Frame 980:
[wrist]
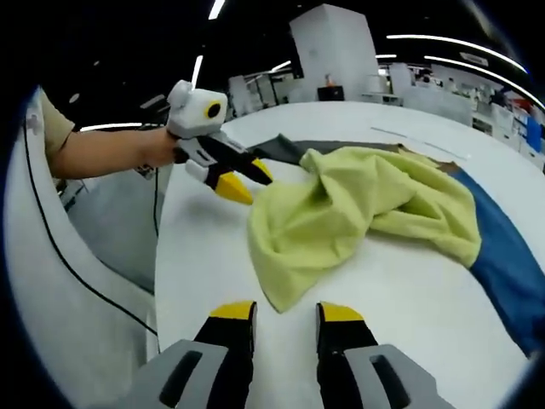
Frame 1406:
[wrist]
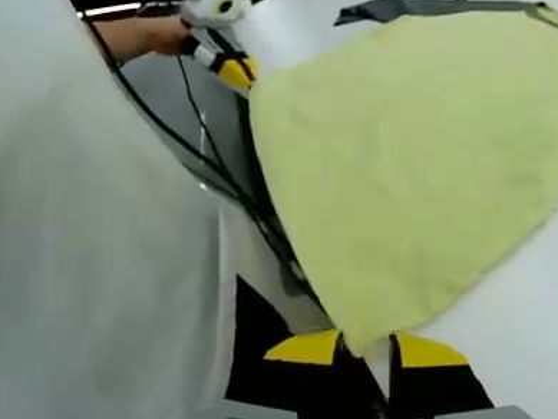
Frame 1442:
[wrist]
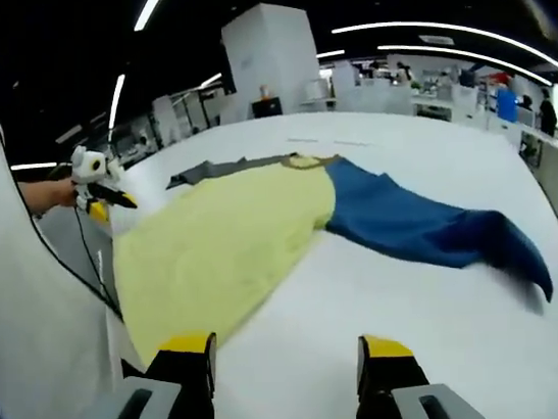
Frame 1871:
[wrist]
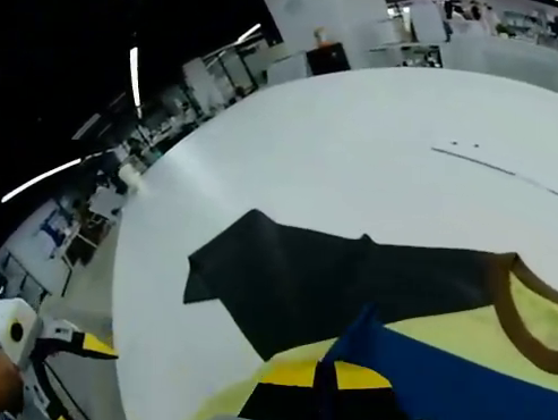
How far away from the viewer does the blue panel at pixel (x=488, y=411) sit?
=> ~6.0 cm
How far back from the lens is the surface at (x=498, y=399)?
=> ~6.2 cm
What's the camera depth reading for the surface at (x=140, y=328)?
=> ~28.4 cm
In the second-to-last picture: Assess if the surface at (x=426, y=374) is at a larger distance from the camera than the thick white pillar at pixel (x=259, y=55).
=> no
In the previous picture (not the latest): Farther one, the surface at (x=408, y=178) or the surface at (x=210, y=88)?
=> the surface at (x=210, y=88)
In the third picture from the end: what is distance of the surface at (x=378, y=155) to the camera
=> ~19.7 cm
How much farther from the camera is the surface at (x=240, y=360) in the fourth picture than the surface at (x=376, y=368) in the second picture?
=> 6.9 cm
